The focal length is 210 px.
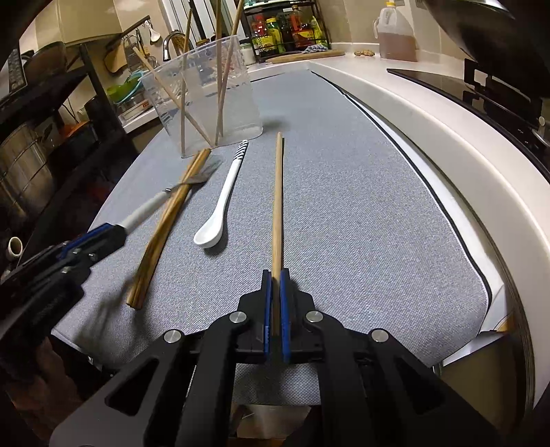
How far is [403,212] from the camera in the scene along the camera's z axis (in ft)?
0.46

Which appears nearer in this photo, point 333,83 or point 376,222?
point 376,222

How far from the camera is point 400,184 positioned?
0.16 meters

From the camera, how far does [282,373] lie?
0.09 m

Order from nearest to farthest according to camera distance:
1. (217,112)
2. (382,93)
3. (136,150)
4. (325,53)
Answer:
1. (382,93)
2. (217,112)
3. (325,53)
4. (136,150)

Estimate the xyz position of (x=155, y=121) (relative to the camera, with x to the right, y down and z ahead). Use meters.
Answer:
(-0.493, -0.430, 0.700)

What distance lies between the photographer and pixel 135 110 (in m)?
0.94

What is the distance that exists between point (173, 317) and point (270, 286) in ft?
0.27

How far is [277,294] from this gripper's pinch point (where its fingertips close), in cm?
1.1

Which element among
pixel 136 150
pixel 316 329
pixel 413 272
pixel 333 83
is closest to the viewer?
pixel 316 329

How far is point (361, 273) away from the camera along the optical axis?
0.12m

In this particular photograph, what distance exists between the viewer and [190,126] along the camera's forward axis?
10.74 inches

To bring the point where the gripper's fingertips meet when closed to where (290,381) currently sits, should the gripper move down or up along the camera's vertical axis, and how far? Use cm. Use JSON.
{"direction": "down", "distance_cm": 4.5}

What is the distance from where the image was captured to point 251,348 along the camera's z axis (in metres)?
0.07

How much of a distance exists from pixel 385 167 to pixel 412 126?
0.06 m

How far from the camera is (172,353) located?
5.6 centimetres

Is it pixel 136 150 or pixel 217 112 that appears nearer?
pixel 217 112

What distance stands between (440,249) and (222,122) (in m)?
0.30

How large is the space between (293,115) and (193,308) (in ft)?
1.02

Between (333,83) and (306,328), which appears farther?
(333,83)

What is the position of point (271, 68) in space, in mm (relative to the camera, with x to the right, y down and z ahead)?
(-11, -551, 592)

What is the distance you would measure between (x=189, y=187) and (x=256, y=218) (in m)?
0.11

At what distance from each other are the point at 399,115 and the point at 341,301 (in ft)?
0.67

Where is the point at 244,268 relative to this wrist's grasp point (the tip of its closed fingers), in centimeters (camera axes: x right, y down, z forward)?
(-2.2, -0.7, 1.5)

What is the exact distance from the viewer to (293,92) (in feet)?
1.34

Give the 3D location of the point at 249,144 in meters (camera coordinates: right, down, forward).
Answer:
(-0.034, -0.111, 0.273)

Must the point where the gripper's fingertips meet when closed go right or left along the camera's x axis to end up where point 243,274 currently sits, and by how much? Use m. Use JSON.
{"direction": "left", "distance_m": 0.022}
